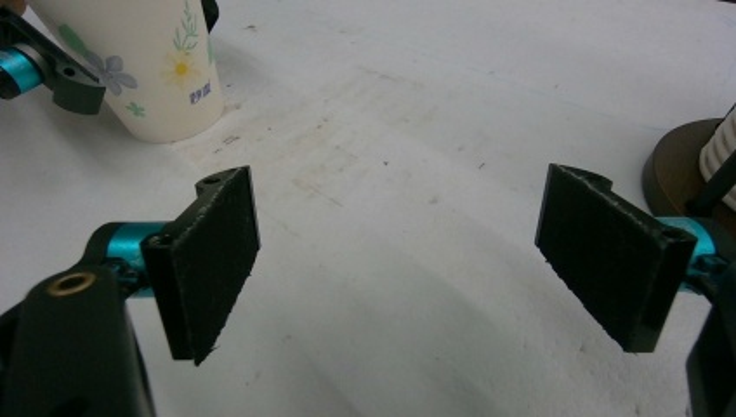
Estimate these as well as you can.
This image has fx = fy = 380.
Input: depth from camera for the paper cup at pixel [148, 66]
Output: The paper cup at pixel [148, 66] sits about 165mm away.
Input: Which sits in front relative to the camera, point [269, 58] or point [131, 214]?
Output: Point [131, 214] is the nearer one.
Input: Give me the range from the camera to point [549, 256].
Output: Depth: 102mm.
Input: closer one? point [242, 179] / point [89, 233]
Output: Going with point [242, 179].
Input: How far apart are point [629, 191] and the paper cup at pixel [148, 66] in real space, point to point?
Output: 216mm or so.
Input: Compared with point [629, 191], is point [556, 388] closer to the camera? Answer yes or no.
Output: yes
Input: distance from point [549, 256] to point [242, 179]?
Output: 84mm or so.
